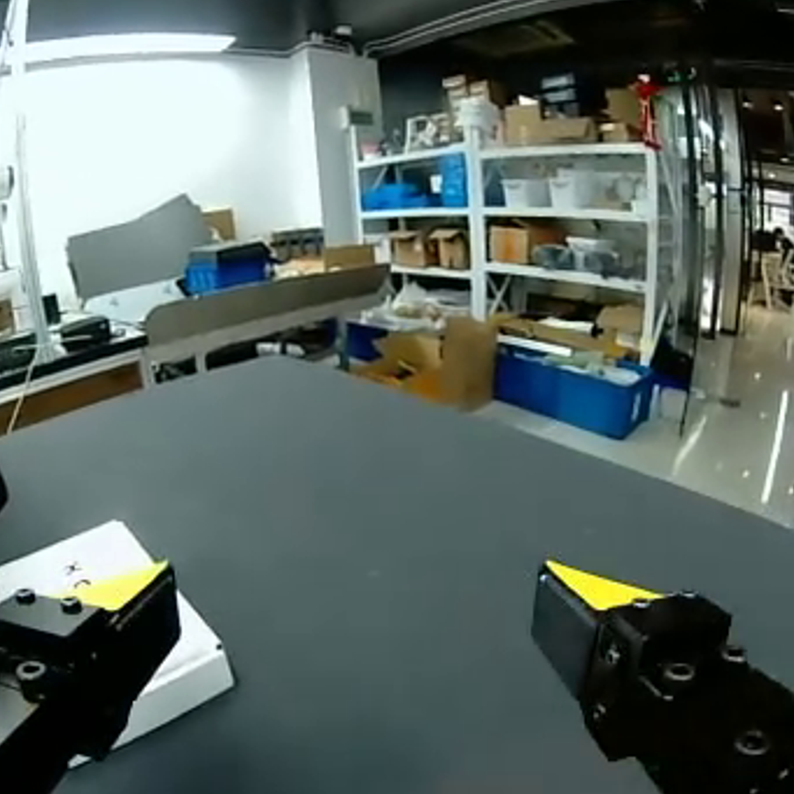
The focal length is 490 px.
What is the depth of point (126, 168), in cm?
286.7
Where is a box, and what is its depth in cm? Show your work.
Pixel: (445, 369)
Opposite edges: (379, 340), (492, 371)
Size in the image = sqrt((492 - 379)^2 + (371 - 340)^2) = 117 px
True size ≈ 61.7 cm
Depth = focal length * true size / size in the image = 490 * 61.7 / 117 = 258.4 cm
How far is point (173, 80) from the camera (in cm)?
285.2
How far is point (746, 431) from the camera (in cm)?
199.1
